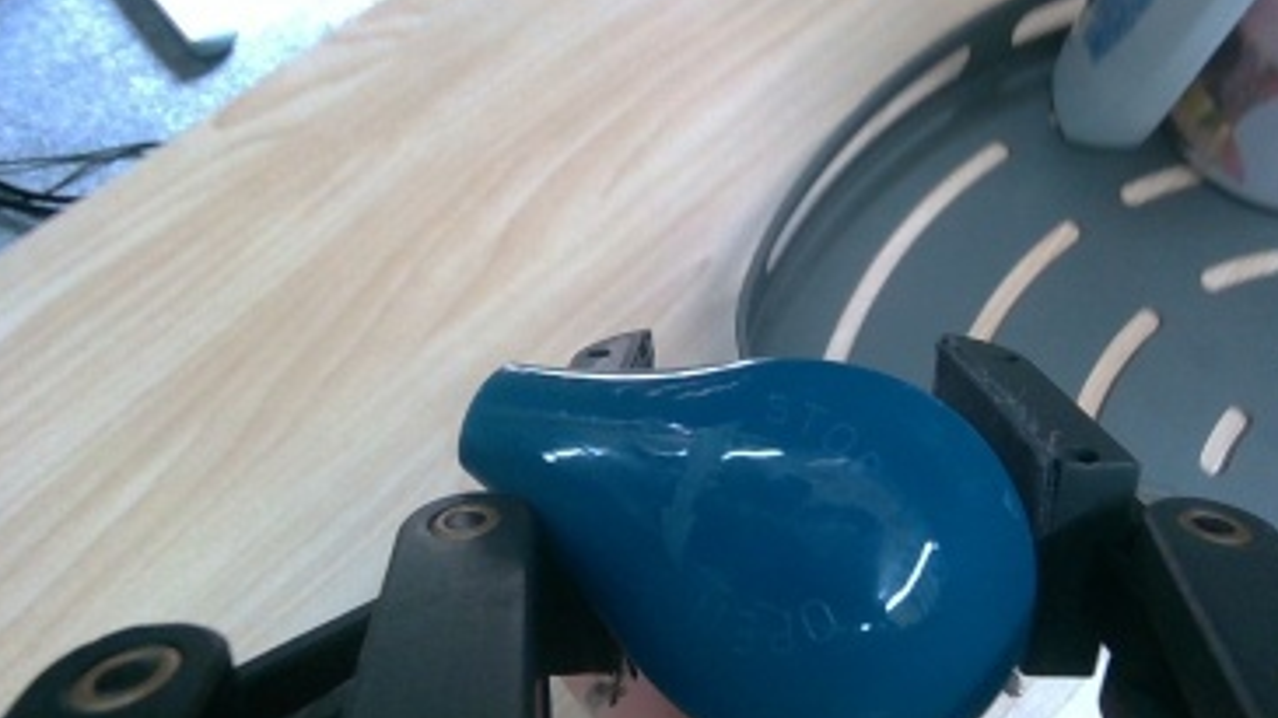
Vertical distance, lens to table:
24 centimeters.
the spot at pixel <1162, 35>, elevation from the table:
6 centimeters.
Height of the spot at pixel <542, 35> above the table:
0 centimeters.
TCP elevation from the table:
13 centimeters.
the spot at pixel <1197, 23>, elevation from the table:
7 centimeters.
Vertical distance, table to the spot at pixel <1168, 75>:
5 centimeters.
